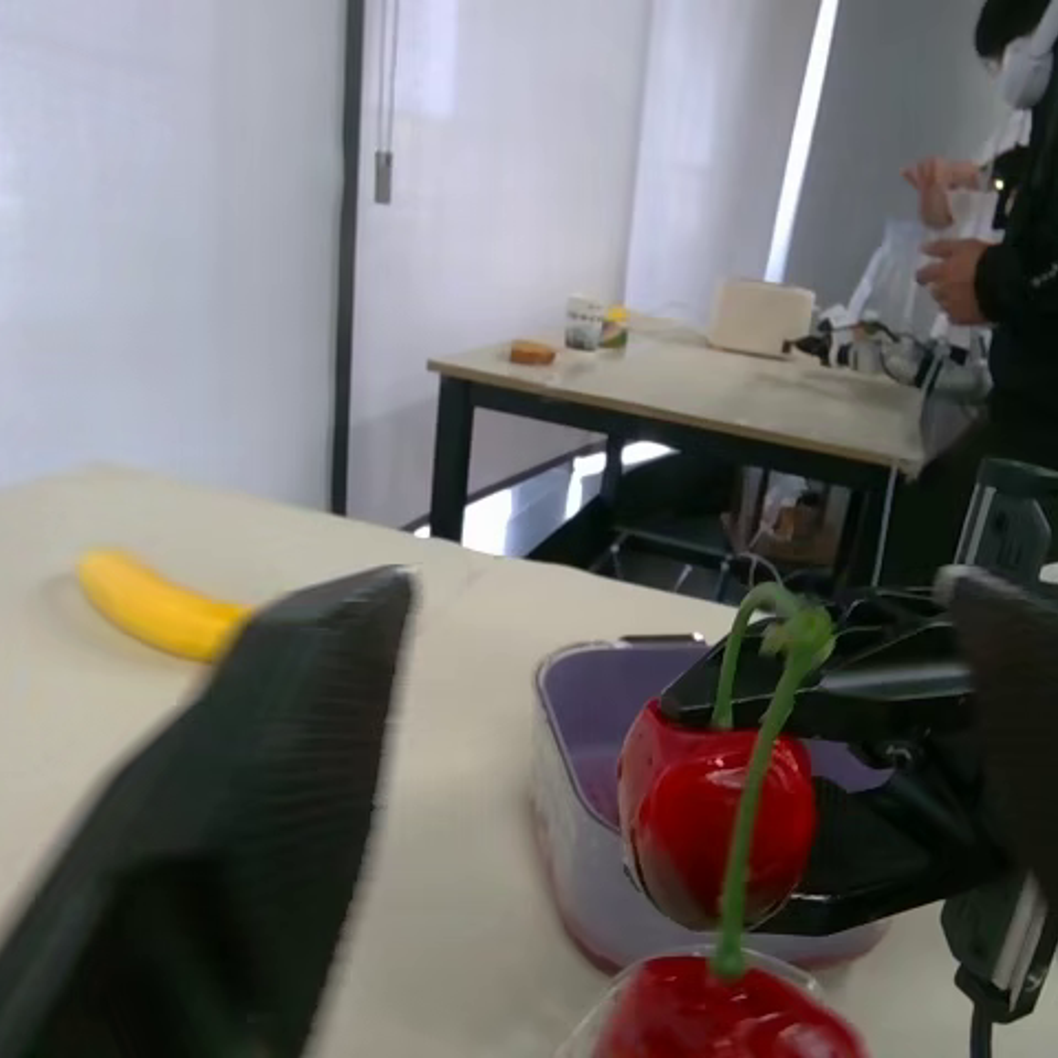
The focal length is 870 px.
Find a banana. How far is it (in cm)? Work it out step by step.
Position in the image: (190, 627)
Edge pixels: (141, 641), (167, 582)
Span in the image = √((167 − 141)² + (641 − 582)²) = 64 px
Actual span ≈ 3.7 cm
Depth = focal length × actual span ÷ span in the image = 870 × 3.7 ÷ 64 = 50.3 cm
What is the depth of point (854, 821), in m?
0.156
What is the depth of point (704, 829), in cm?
10.6
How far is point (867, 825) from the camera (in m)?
0.156
